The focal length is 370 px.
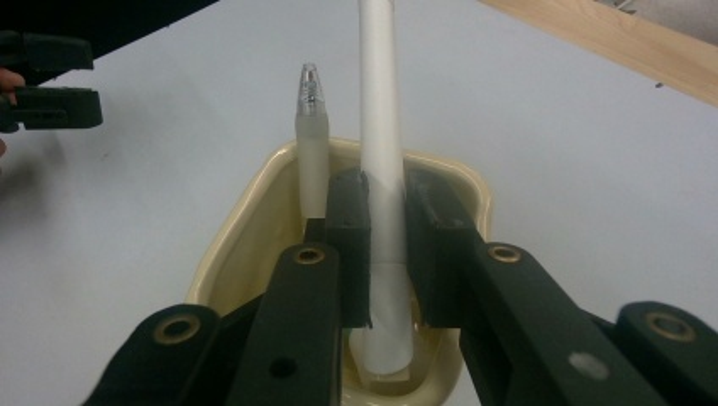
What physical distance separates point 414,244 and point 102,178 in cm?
29.0

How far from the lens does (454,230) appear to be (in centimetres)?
7.7

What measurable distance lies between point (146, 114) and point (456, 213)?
1.076 feet

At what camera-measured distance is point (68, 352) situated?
8.46 inches

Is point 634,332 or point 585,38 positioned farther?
point 585,38

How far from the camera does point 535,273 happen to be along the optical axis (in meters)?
0.069

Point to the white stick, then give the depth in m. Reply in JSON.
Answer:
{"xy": [378, 127], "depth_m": 0.109}

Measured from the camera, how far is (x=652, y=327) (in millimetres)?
59

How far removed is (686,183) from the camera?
0.229m

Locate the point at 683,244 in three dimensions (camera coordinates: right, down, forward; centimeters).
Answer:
(18.7, 2.3, 20.9)

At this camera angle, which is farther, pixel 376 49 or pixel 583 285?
pixel 583 285

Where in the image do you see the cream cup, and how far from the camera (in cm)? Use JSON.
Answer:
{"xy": [254, 220], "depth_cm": 13.2}

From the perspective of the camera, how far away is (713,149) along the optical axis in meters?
0.240

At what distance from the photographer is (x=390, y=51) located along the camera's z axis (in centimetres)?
12.1

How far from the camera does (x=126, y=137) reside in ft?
1.012

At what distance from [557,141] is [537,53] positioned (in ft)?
0.320

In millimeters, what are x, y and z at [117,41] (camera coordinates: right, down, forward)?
(-299, -203, 455)

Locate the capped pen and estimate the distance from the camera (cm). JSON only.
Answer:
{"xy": [312, 144], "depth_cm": 13.0}

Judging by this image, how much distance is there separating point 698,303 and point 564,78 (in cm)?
18.0

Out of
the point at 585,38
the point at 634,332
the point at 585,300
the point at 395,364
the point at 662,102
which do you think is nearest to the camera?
the point at 634,332
